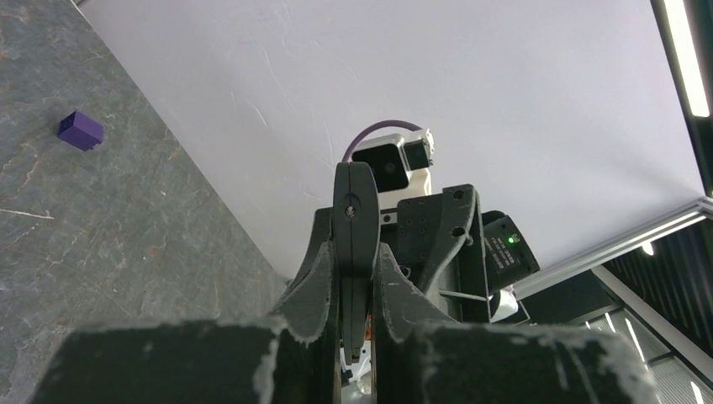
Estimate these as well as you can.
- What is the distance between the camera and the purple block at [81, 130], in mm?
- 486 mm.
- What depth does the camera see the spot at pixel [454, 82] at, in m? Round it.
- 0.73 m.
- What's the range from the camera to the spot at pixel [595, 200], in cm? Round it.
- 82 cm.
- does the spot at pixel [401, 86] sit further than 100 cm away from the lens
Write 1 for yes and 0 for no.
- 0
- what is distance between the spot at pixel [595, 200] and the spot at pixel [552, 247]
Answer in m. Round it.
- 0.14 m.
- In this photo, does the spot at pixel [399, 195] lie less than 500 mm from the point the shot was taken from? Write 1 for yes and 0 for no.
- 1
